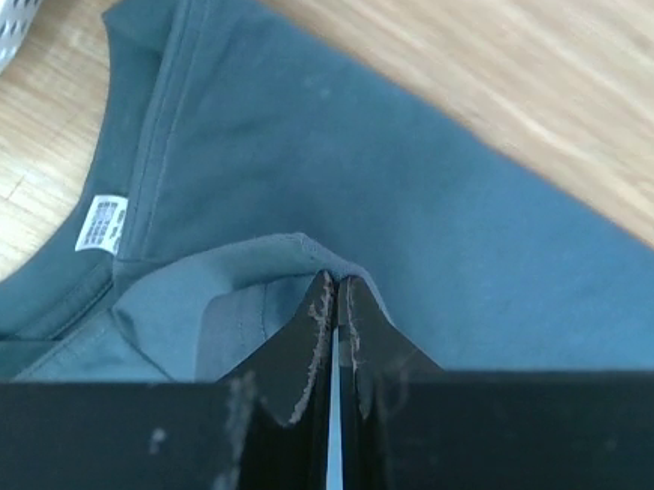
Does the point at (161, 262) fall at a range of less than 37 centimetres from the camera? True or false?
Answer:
True
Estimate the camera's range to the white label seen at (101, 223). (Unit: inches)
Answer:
9.5
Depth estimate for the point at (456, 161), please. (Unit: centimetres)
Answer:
25.1
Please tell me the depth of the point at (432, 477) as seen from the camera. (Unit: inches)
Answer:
1.2
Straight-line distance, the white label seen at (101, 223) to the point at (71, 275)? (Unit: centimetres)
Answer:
2.8
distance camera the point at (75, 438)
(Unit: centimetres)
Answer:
3.3
